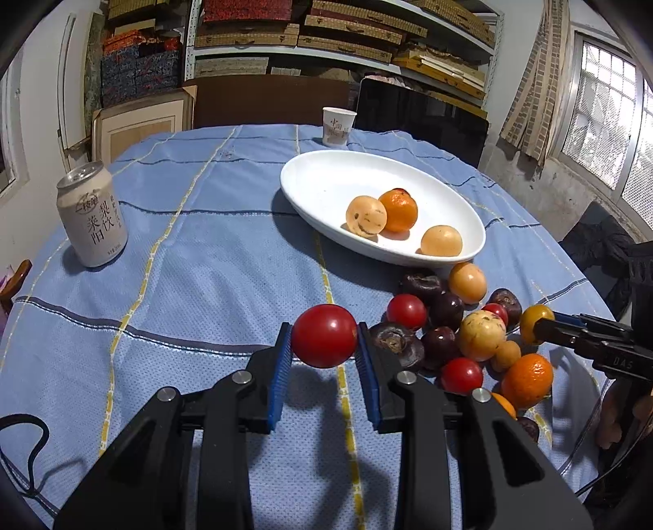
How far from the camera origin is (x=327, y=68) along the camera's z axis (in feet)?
3.550

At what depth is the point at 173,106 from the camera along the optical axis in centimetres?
89.6

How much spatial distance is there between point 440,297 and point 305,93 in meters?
1.323

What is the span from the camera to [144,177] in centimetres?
29.5

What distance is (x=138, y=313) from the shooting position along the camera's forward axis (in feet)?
0.490

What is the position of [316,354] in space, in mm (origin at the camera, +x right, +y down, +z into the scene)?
(-3, 37, 106)

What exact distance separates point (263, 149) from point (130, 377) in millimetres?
436

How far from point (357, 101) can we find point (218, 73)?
0.774 m

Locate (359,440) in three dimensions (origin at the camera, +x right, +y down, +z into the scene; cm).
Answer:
(2.1, 9.8, 11.7)

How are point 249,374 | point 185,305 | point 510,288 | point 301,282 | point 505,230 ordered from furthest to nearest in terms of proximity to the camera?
point 505,230 > point 510,288 > point 301,282 > point 185,305 > point 249,374

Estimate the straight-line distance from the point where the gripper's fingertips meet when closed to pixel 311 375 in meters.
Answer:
0.035

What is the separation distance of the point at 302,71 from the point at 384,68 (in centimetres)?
46.8

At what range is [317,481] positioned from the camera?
9.7 cm

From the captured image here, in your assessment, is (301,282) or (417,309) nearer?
(417,309)

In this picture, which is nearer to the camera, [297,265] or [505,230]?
[297,265]

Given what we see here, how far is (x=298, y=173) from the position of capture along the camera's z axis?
29.0 centimetres

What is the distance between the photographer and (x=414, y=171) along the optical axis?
36.2 centimetres

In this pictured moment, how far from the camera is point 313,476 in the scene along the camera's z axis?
0.325ft

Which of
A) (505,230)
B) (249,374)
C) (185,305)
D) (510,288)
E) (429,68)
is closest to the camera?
(249,374)

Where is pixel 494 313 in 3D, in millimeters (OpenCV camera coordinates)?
(145, 38, 174)

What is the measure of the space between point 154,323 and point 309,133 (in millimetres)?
560

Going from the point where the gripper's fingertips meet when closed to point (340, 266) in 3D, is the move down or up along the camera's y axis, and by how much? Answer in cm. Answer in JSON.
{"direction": "up", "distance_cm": 3.7}

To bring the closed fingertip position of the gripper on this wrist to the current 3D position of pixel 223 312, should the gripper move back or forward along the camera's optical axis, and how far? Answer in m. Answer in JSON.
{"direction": "forward", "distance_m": 0.036}

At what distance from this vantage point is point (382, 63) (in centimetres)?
103.9

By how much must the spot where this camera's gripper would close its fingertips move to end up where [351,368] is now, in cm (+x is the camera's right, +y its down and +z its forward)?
(1.8, 2.9, 2.1)

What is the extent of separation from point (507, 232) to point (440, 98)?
55.72 inches

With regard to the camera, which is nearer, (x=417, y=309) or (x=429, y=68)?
(x=417, y=309)
